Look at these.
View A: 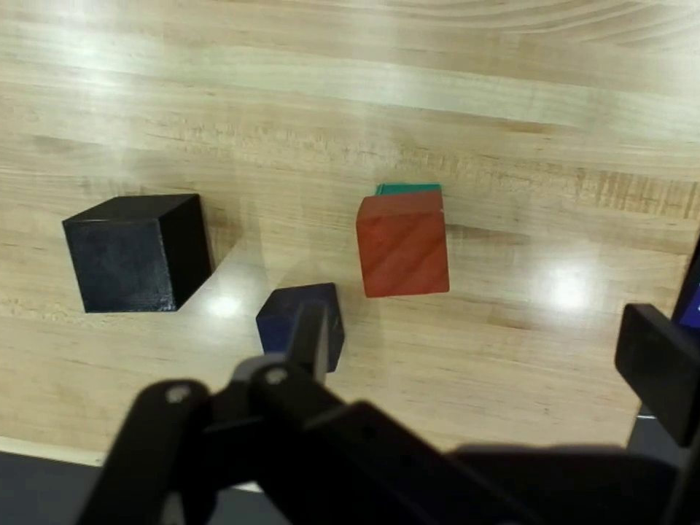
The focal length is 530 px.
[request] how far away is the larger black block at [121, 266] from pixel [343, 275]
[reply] approx. 0.155 m
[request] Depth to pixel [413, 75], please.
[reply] approx. 0.357 m
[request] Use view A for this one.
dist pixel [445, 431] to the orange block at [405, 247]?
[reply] approx. 0.224 m
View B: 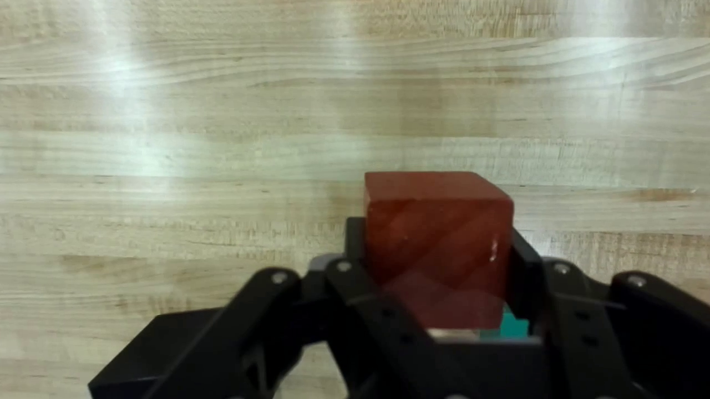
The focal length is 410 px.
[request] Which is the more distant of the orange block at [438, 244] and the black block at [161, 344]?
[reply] the black block
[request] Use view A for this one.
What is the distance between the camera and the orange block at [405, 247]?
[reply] approx. 0.292 m
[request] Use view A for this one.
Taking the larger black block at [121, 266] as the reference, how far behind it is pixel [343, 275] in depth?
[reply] approx. 0.056 m
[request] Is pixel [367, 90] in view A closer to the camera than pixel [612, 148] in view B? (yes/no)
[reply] no
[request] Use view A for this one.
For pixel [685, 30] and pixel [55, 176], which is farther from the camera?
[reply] pixel [55, 176]
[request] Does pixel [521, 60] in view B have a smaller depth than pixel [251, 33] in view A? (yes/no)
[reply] yes
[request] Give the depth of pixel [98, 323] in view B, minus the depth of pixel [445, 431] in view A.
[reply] -0.180 m
